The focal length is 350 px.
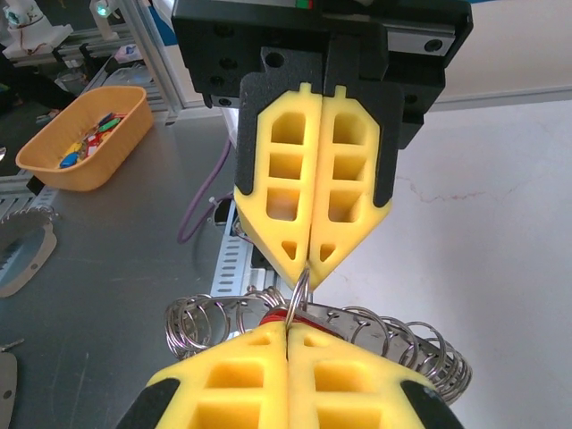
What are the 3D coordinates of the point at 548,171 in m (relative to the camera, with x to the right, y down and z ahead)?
(0.366, -0.060, 0.482)

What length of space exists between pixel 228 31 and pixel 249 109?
0.030m

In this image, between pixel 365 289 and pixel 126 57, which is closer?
pixel 365 289

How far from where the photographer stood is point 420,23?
0.404ft

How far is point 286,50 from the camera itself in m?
0.115

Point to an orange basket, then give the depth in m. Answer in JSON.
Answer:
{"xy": [90, 134], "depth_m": 0.711}

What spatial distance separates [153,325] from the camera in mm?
428

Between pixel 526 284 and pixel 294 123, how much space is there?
1.296ft

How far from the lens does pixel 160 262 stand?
1.600 ft

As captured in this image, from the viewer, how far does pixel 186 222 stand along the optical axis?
0.525 meters

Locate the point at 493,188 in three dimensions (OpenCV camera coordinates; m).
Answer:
(0.287, -0.036, 0.478)

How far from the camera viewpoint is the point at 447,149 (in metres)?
0.539

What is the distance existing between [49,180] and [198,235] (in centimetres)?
31.3

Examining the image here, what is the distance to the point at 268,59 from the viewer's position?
11.6 centimetres

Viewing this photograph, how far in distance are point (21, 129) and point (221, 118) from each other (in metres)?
2.612

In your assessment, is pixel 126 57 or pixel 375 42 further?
pixel 126 57

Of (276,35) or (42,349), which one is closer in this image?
(276,35)

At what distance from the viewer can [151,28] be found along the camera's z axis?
2.054 feet

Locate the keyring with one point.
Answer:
(303, 284)
